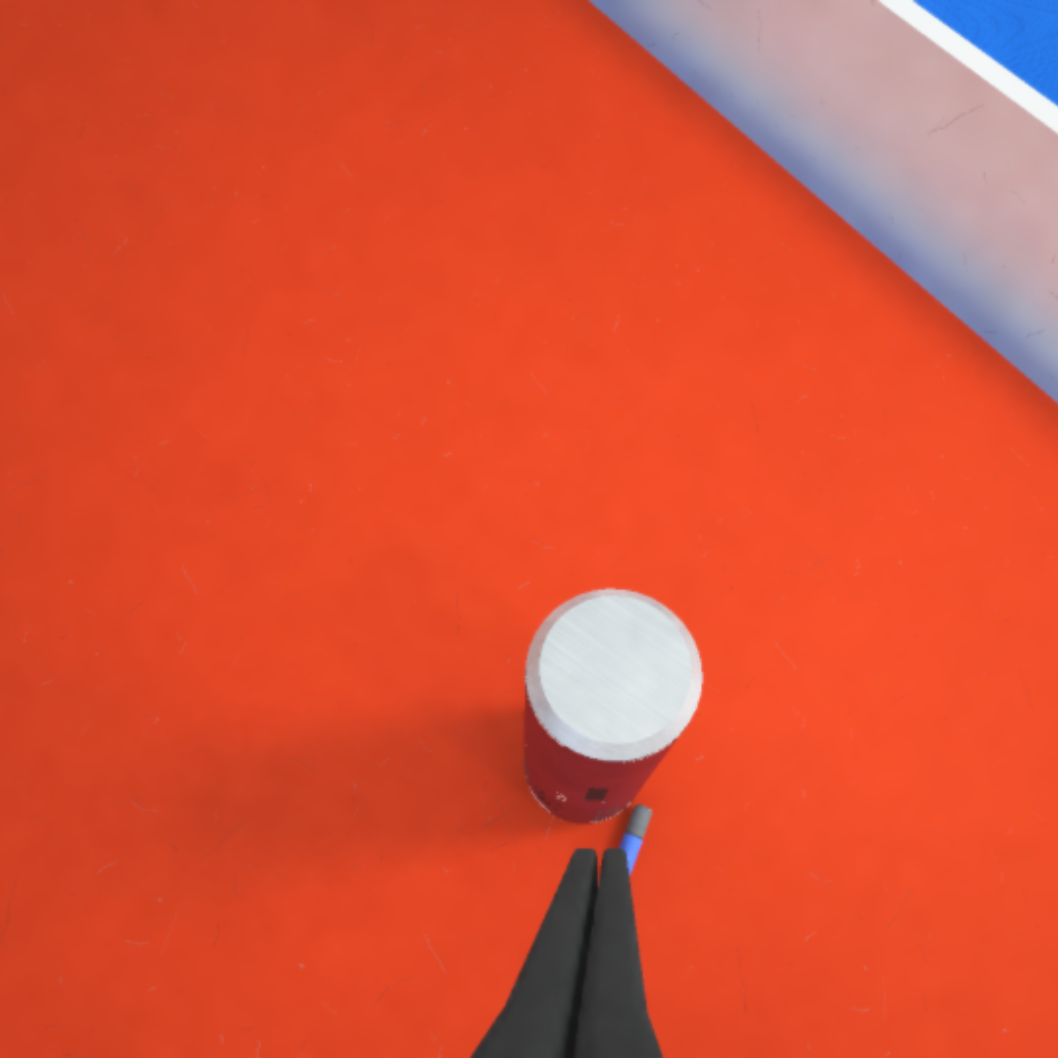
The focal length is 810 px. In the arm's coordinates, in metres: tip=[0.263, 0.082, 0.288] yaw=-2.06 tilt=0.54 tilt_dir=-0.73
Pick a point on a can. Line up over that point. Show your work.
Can: pixel (604, 700)
Where the gripper would land: (556, 924)
Error right in the picture ≈ 0.005 m
Error up in the picture ≈ 0.054 m
Picture right, in the arm's axes = (cos(yaw), sin(yaw)) = (cos(-2.06), sin(-2.06)) = (-0.470, -0.883)
Picture up, in the arm's axes = (-sin(yaw), cos(yaw)) = (0.883, -0.470)
Move = error right · picture right + error up · picture up = 0.005 · (-0.470, -0.883) + 0.054 · (0.883, -0.470) = (0.045, -0.030) m
New position = tip + move = (0.263, 0.082) + (0.045, -0.030) = (0.308, 0.052) m
Length of the move = √(0.045² + (-0.030)²) = 0.054 m
Lined up already (within 0.02 m)? 0.054 ≥ 0.02, so no
